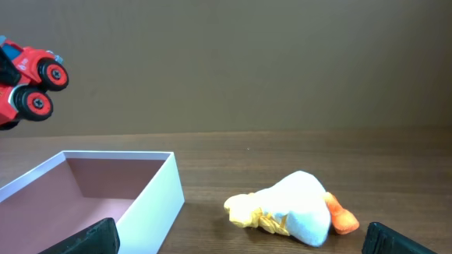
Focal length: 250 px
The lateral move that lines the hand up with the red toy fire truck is 20.8 centimeters to the left.
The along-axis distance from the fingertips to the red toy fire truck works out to 17.4 centimeters.
